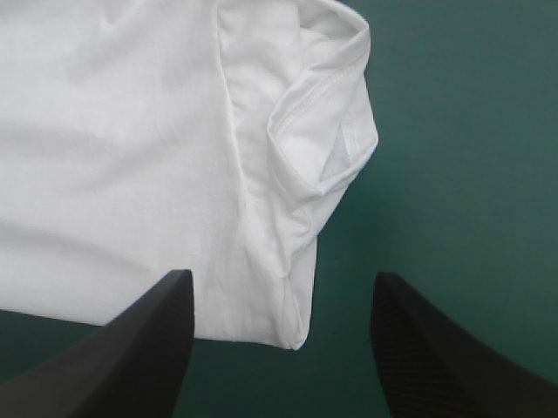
Pointing the fingers straight at the T-shirt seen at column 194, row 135 calls for a shift of 53 mm to the left and 10 mm up.
Projected onto the approach axis, the distance from the fingertips to the T-shirt comes to 156 mm.
